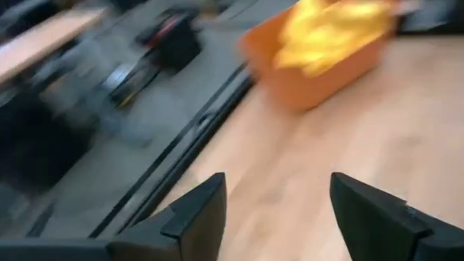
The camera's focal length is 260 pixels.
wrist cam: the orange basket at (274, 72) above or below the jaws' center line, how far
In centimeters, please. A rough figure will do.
Up by 2 centimetres
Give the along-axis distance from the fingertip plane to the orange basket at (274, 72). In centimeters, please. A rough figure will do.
Approximately 36 centimetres
